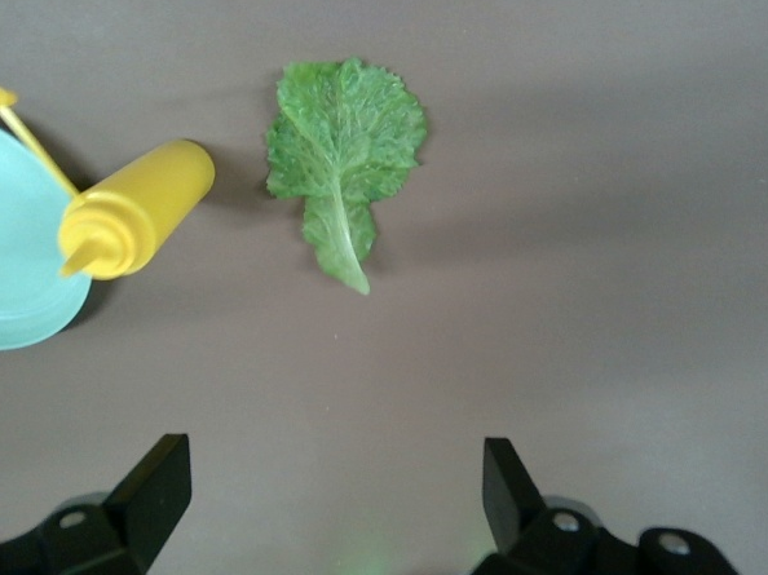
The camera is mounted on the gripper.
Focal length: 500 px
Would the green lettuce leaf lead if the yellow squeeze bottle located at (117,222) and the green lettuce leaf got reeled in toward the camera together?
no
Sweeping the yellow squeeze bottle located at (117,222) farther from the green lettuce leaf: fingers go on which side of the yellow squeeze bottle located at (117,222), right or left, in the camera view?
right
Using only one horizontal arrow key, which one, right or left, walks a crosshair from the green lettuce leaf onto the yellow squeeze bottle located at (117,222)?
left
Would the mint-green plate located at (16,303) sit on the right once the photo is rotated through 180 degrees?
yes
Imagine arms parked at each side of the frame. Which arm, right or left, would need to stretch less to reach the mint-green plate located at (16,303)?
left
